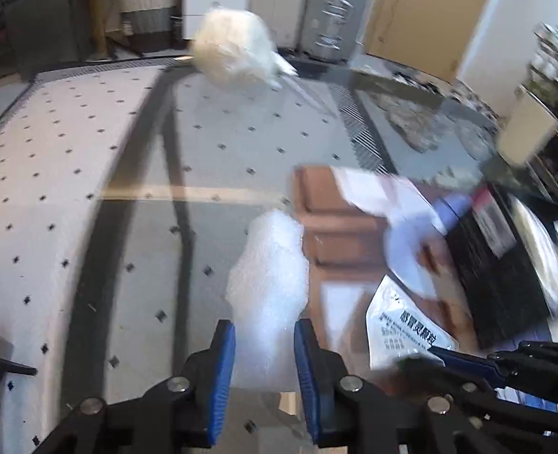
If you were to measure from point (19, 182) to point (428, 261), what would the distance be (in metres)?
1.149

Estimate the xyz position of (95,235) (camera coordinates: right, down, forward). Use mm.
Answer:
(-133, 4, 182)

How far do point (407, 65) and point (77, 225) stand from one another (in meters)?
2.467

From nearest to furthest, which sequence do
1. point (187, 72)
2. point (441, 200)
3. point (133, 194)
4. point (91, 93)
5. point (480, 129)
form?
point (133, 194) → point (441, 200) → point (187, 72) → point (480, 129) → point (91, 93)

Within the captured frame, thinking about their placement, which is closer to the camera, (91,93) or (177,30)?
(91,93)

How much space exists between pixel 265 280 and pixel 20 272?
78.7 centimetres

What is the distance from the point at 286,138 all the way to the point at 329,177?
0.064 m

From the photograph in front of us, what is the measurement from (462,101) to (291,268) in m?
2.116

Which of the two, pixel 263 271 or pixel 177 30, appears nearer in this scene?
pixel 263 271

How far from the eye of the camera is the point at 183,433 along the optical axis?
5.6 centimetres

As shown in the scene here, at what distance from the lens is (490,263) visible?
173 millimetres

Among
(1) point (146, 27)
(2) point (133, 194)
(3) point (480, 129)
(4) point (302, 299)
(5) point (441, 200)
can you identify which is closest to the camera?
(4) point (302, 299)

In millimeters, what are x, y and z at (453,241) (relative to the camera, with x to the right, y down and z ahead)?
(148, 9, 215)

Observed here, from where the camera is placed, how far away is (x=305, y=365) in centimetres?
8.6

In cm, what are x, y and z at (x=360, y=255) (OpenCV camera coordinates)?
(5.9, 1.9, 20.3)

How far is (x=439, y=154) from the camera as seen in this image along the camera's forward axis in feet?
1.079

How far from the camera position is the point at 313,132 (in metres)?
0.293

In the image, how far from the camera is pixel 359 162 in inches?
10.84

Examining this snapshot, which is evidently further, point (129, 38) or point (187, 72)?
point (129, 38)

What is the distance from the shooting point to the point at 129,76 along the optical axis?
1197mm

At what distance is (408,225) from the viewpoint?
0.756 feet

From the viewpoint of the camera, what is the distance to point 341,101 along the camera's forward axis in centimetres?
35.3

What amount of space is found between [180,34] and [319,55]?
2.665 ft
